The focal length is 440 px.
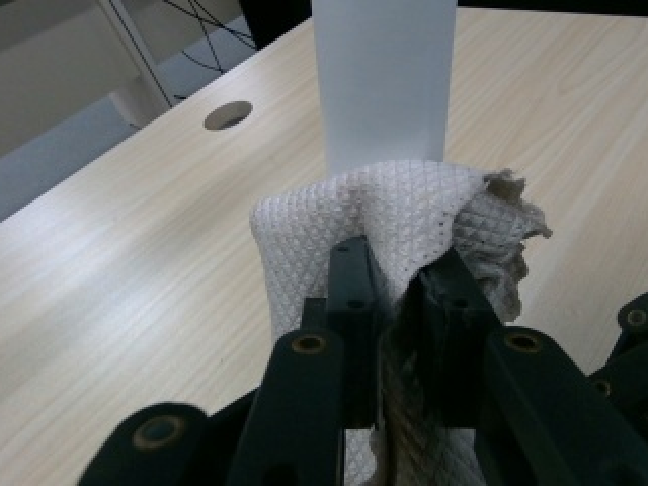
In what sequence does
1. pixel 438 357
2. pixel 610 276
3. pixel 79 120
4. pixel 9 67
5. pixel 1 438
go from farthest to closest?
pixel 79 120 → pixel 9 67 → pixel 1 438 → pixel 610 276 → pixel 438 357

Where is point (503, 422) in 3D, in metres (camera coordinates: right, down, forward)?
(0.027, 0.027, 0.064)

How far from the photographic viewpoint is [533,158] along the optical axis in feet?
0.897

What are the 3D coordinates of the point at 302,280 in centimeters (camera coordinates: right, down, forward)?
(-0.5, 1.0, 11.4)

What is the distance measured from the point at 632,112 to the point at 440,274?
28.2cm

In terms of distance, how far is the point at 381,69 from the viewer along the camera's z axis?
101 millimetres

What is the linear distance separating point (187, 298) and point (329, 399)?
232 mm

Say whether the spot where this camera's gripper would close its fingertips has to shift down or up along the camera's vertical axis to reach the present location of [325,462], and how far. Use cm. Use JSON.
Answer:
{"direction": "down", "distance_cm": 1.6}

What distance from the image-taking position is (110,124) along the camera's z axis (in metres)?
2.121

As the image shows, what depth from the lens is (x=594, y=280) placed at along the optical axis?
8.04 inches

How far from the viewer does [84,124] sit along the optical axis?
2196 mm

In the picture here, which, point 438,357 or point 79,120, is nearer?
point 438,357

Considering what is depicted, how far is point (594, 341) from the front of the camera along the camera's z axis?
184 mm

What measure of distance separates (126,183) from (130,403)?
22.1cm

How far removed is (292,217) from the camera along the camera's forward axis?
4.38 inches

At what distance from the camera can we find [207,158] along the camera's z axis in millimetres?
384

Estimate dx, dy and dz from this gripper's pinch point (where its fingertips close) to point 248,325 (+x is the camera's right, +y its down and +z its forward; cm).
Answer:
(-5.9, 3.8, 13.4)

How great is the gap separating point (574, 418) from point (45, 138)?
257.4 centimetres

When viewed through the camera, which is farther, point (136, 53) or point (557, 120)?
point (136, 53)

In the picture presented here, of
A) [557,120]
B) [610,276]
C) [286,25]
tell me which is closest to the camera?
[610,276]

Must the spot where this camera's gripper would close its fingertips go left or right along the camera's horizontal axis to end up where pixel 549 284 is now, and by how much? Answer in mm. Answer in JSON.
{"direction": "right", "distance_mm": 94}

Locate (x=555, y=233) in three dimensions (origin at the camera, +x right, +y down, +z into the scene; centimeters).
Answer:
(12.5, -0.5, 22.9)

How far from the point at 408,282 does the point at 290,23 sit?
5.175 ft

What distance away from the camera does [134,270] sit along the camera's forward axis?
30.6 cm

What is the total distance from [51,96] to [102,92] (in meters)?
0.149

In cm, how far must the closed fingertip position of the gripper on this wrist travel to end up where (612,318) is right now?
13.8
